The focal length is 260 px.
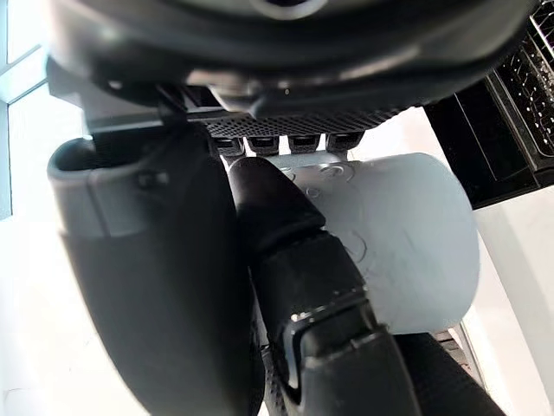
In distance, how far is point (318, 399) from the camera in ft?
0.155

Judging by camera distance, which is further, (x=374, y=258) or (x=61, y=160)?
(x=374, y=258)

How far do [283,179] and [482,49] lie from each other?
48 mm

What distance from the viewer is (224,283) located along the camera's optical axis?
6.0 cm

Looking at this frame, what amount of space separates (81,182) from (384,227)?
7.2 centimetres

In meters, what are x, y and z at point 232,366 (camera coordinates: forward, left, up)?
(0.063, 0.012, -0.037)

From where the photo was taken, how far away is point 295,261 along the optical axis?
0.057 m

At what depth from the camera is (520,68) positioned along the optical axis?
1.356ft

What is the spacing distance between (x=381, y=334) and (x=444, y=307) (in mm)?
39

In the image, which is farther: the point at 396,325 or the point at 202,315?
the point at 396,325

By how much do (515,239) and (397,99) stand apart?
42.3cm

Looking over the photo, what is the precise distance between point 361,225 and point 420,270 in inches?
0.81

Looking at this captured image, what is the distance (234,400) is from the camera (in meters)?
0.067

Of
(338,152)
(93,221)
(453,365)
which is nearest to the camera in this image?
(93,221)

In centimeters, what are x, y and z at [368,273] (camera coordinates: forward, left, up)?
(7.5, -2.5, -1.7)

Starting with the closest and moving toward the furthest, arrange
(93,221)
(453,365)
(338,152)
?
(93,221) < (453,365) < (338,152)

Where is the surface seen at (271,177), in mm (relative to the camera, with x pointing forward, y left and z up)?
(71, 3, 10)

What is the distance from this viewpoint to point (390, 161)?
0.279 feet

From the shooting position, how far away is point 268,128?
8.1 cm

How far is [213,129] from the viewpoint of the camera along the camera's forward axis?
0.079m

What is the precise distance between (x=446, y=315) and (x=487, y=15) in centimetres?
7.1

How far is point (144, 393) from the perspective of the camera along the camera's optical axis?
5.7 cm

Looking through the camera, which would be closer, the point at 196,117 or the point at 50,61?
the point at 50,61
